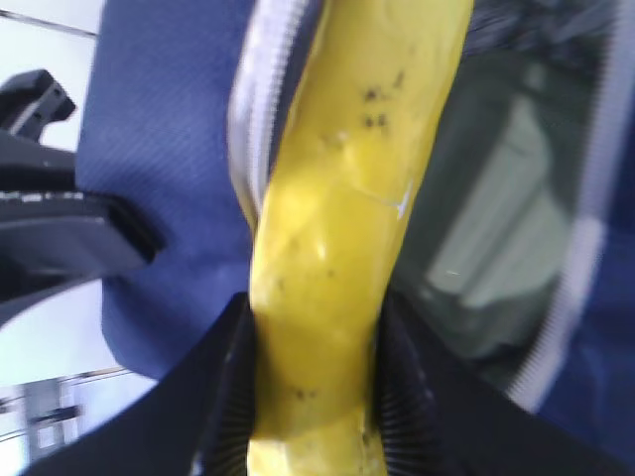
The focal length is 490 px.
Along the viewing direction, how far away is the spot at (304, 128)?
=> ~3.6 inches.
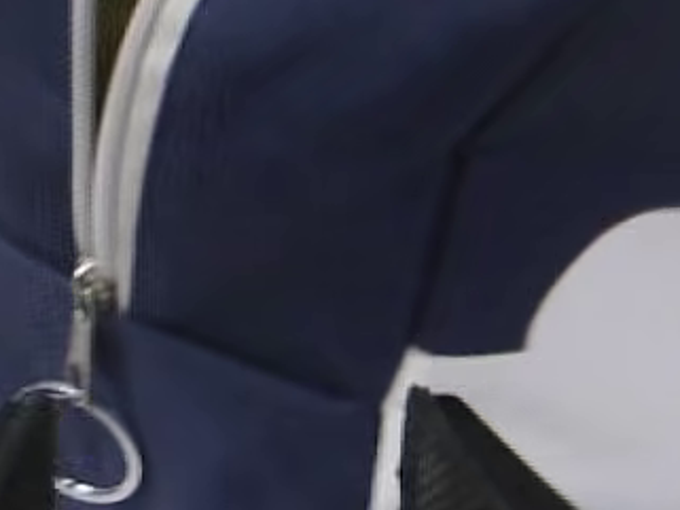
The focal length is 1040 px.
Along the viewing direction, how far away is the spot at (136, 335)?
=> ~7.5 inches.
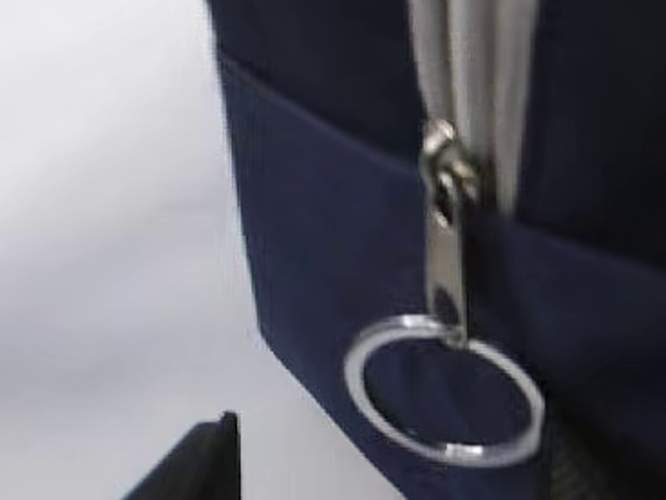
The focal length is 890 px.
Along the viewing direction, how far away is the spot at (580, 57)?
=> ~3.1 inches.
